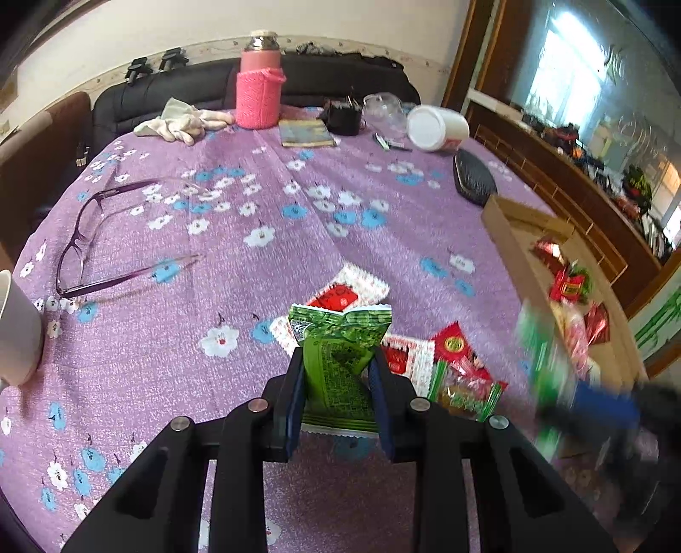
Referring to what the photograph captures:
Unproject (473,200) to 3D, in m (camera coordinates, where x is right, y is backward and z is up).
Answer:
(0.183, -0.307, 0.117)

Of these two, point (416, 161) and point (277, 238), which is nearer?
point (277, 238)

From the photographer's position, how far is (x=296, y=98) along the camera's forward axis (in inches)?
41.38

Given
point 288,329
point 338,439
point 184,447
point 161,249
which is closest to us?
point 184,447

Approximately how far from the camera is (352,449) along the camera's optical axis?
128 mm

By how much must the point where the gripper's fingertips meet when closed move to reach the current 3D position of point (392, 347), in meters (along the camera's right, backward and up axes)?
(0.034, -0.032, -0.004)

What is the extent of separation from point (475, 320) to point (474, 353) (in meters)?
0.042

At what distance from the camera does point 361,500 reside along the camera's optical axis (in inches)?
4.28

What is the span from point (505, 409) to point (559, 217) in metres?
0.965

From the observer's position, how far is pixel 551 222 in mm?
292

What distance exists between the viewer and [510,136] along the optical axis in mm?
842

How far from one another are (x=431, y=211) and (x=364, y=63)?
4.443ft

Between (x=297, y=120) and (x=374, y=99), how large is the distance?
150 mm

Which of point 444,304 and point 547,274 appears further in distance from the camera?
point 547,274

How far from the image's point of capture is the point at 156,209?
0.730 feet

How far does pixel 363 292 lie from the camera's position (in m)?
0.172

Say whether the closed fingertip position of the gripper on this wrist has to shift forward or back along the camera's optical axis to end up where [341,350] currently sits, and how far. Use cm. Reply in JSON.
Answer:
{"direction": "back", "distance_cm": 2.4}

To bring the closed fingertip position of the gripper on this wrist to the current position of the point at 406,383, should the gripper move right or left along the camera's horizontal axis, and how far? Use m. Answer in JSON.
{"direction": "right", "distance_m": 0.025}

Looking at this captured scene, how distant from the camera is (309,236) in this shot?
8.69 inches

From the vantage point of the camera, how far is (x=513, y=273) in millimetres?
231

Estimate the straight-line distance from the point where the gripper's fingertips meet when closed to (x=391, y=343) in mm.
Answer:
49

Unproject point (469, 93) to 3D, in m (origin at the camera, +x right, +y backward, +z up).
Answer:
(0.678, -0.952, 1.002)

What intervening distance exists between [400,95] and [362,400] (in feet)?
5.113

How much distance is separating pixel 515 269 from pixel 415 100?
4.782 feet

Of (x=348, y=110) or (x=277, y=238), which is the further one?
(x=348, y=110)

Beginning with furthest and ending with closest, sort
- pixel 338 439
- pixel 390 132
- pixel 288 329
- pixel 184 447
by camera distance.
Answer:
1. pixel 390 132
2. pixel 288 329
3. pixel 338 439
4. pixel 184 447

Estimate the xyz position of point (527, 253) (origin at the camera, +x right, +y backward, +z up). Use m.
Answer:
(0.241, -0.269, 0.042)
